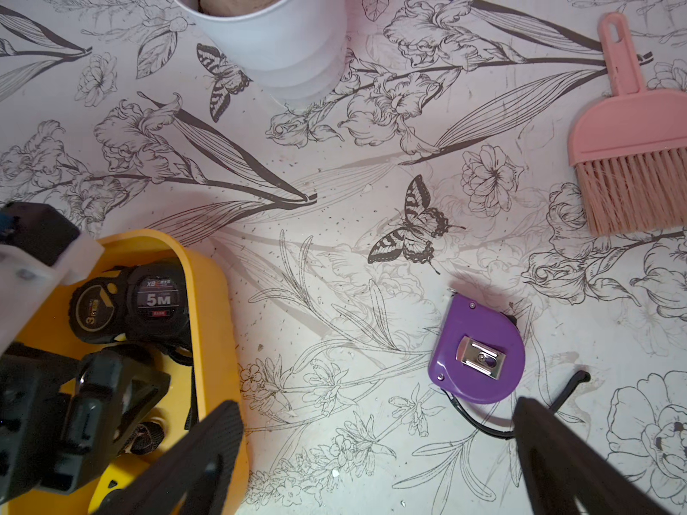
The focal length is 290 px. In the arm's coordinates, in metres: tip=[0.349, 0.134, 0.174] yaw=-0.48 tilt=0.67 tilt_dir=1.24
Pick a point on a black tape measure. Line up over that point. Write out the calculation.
Black tape measure: pixel (131, 303)
Spot straight below the gripper: (401, 353)
Offset right in the image ~ -0.226 m
Offset up in the image ~ 0.038 m
Image right, in the arm's axes = (cos(yaw), sin(yaw)) = (cos(-0.48), sin(-0.48)) = (0.887, -0.462)
Image up, in the arm's axes = (-sin(yaw), cos(yaw)) = (0.462, 0.887)
Move = offset right * image right + offset up * image up = -0.226 * (0.887, -0.462) + 0.038 * (0.462, 0.887) = (-0.183, 0.138) m
Target = tip + move = (0.349, 0.134) + (-0.183, 0.138) = (0.166, 0.272) m
Distance to move = sqrt((-0.183)**2 + 0.138**2) = 0.229 m
Lined up to begin with (within 0.02 m)? 0.229 >= 0.02, so no
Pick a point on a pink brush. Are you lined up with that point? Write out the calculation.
Pink brush: pixel (646, 140)
Spot straight below the gripper: (401, 353)
Offset right in the image ~ 0.213 m
Offset up in the image ~ 0.169 m
Image right, in the arm's axes = (cos(yaw), sin(yaw)) = (cos(-0.48), sin(-0.48)) = (0.887, -0.462)
Image up, in the arm's axes = (-sin(yaw), cos(yaw)) = (0.462, 0.887)
Move = offset right * image right + offset up * image up = 0.213 * (0.887, -0.462) + 0.169 * (0.462, 0.887) = (0.267, 0.051) m
Target = tip + move = (0.349, 0.134) + (0.267, 0.051) = (0.616, 0.185) m
Distance to move = sqrt(0.267**2 + 0.051**2) = 0.272 m
Lined up (within 0.02 m)? 0.272 >= 0.02, so no
